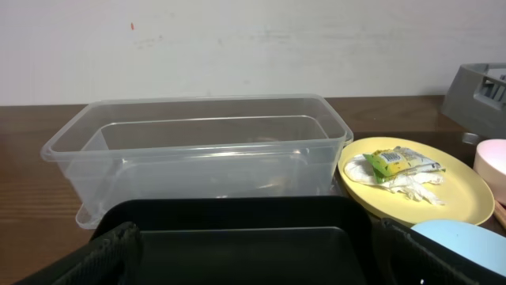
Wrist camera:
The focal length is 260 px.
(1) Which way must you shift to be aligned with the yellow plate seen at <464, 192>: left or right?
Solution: Right.
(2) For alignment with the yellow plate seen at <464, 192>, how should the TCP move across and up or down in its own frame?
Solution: It's 0.275m to the right and 0.133m down.
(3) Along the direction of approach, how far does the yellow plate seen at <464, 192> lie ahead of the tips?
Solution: 0.200m along the approach axis.
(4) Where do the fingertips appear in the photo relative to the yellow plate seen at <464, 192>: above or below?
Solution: The fingertips appear below the yellow plate seen at <464, 192> in the photo.
